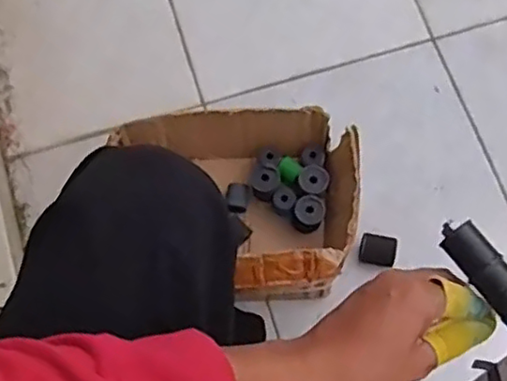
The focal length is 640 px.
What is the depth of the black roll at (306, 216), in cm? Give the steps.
Endpoints: (308, 194), (308, 233)
Real size ≈ 5.7 cm
Size in the image = 233 - 194 = 39 px
Distance = focal length * real size / size in the image = 640 * 5.7 / 39 = 93.5 cm
